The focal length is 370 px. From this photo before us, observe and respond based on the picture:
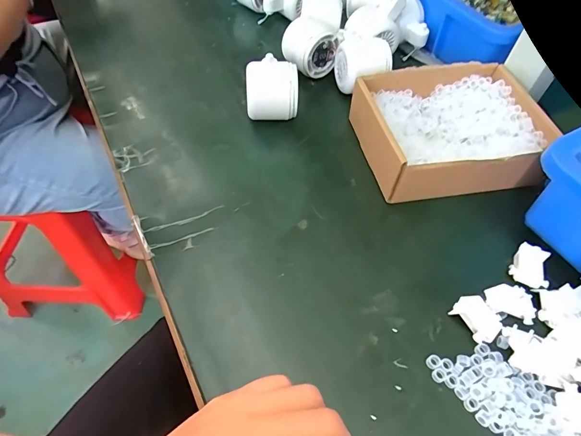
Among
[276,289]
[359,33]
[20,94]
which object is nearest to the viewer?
[276,289]

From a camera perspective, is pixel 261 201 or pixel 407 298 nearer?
pixel 407 298

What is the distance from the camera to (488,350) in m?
0.268

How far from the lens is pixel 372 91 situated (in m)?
0.401

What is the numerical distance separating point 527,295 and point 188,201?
293 millimetres

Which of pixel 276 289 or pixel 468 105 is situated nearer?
pixel 276 289

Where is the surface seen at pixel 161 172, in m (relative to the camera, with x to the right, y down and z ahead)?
(-0.124, -0.044, 0.359)

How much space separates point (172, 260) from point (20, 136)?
0.473 m

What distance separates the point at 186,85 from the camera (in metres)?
0.454

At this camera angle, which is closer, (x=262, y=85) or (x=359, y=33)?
(x=262, y=85)

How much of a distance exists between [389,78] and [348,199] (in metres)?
0.148

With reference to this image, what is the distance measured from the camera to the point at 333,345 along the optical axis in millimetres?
271

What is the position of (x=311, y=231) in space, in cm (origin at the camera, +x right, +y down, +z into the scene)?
(1.9, 1.2, 33.0)

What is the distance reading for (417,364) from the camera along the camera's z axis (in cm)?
26.4

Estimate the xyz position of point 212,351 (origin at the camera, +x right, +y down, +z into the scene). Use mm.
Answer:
(-54, 93, 259)

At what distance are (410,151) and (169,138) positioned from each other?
245 millimetres

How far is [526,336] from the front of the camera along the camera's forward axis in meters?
0.275

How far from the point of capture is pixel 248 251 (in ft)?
1.018

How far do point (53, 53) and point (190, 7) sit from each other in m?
0.331

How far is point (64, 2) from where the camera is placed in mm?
623

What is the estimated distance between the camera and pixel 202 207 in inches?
13.15

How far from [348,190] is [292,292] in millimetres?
121

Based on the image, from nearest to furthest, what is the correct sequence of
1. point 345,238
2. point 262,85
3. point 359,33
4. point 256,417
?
point 256,417 → point 345,238 → point 262,85 → point 359,33
